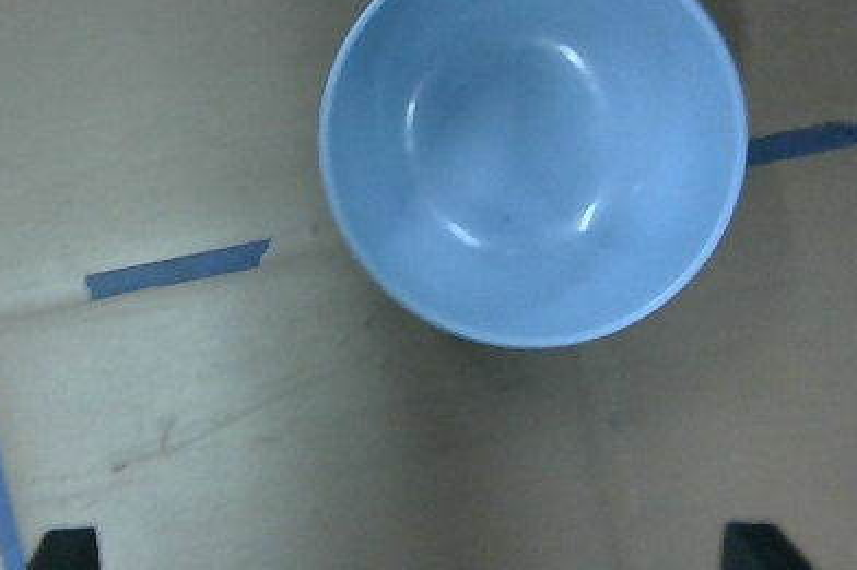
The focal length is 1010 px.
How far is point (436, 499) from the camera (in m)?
0.443
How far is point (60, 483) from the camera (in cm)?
44.7
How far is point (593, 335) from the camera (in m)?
0.354
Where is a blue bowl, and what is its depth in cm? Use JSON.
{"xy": [534, 129], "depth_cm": 39.0}
